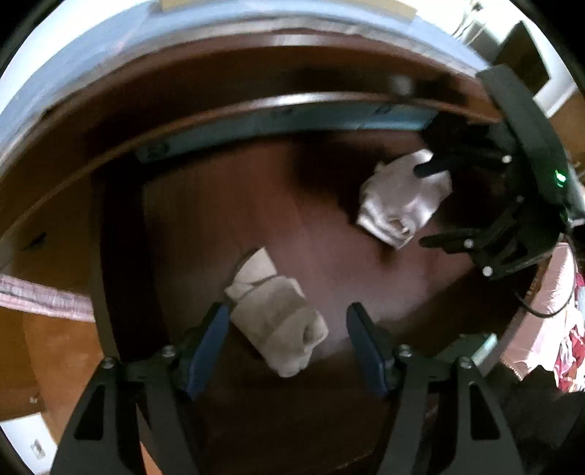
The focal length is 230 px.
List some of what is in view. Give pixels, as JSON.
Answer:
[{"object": "pale blue-grey back rail", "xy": [277, 117]}]

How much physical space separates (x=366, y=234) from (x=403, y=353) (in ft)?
0.45

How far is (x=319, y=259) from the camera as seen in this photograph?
180mm

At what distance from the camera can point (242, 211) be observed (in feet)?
0.61

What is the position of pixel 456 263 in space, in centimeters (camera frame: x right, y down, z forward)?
(18.3, 1.7, 19.3)

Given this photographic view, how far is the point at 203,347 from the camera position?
80 mm

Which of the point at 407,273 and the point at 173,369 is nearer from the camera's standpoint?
the point at 173,369

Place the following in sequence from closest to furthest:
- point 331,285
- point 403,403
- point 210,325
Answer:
1. point 403,403
2. point 210,325
3. point 331,285

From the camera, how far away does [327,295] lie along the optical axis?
0.17m

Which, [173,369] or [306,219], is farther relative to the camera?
[306,219]

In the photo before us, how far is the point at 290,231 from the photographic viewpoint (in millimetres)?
184

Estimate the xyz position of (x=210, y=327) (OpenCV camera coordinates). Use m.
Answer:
(-0.034, 0.035, 0.090)

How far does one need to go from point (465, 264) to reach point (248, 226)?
0.23m

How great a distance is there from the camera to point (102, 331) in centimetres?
10.3

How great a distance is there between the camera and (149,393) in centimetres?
4.8

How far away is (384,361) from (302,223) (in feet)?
0.45

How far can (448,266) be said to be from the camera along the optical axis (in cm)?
19.1

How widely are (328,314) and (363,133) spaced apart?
0.20 m
